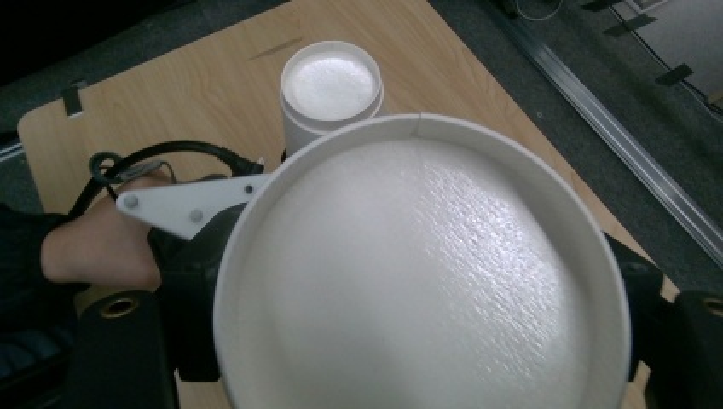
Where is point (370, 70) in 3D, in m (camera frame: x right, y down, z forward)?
(0.006, -0.081, 0.225)

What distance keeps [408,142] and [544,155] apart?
18.14 inches

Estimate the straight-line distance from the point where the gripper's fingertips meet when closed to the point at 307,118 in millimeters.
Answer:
126

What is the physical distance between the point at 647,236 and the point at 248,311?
4.576ft

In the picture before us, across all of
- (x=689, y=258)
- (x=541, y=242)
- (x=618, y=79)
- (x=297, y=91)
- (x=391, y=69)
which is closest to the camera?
(x=541, y=242)

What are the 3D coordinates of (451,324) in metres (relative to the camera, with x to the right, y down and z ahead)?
(0.018, 0.024, 0.073)

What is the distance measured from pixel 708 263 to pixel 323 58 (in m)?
1.401

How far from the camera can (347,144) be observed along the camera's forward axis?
7.9 centimetres

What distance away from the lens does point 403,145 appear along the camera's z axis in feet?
0.266

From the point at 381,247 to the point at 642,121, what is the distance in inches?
60.83

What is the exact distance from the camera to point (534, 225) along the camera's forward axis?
78 millimetres

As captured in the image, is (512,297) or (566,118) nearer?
(512,297)

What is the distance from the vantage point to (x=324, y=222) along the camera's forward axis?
3.04 inches

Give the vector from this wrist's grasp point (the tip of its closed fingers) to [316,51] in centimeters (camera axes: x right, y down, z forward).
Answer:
(-3.6, -10.0, 11.5)

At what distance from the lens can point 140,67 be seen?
52.3 centimetres

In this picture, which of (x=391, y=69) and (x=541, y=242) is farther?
(x=391, y=69)

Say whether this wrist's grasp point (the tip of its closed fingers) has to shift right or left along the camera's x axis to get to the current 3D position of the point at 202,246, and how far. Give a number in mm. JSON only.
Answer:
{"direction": "left", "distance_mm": 41}

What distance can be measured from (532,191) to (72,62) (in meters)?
1.726

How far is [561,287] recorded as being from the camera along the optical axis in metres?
0.075

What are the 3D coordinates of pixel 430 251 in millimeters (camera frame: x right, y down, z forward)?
(14, 10, 76)

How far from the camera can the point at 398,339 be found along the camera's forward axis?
0.072 m

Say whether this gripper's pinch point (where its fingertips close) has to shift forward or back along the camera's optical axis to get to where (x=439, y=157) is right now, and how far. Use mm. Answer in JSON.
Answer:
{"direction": "back", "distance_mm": 32}

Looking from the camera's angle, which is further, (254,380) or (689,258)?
(689,258)

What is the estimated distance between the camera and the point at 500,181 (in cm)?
8.0

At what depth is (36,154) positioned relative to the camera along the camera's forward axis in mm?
473

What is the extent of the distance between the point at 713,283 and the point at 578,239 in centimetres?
142.9

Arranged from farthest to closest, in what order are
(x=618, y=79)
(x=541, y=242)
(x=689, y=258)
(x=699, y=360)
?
(x=618, y=79) > (x=689, y=258) > (x=541, y=242) > (x=699, y=360)
